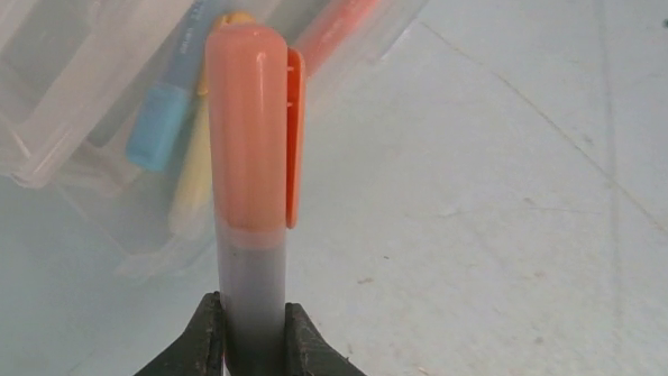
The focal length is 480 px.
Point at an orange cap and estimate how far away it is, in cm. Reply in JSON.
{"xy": [253, 66], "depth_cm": 9.2}
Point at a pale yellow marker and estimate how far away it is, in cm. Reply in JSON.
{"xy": [193, 189], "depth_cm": 24.6}
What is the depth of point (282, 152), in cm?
10.2
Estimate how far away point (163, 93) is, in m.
0.26
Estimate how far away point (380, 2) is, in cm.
23.3
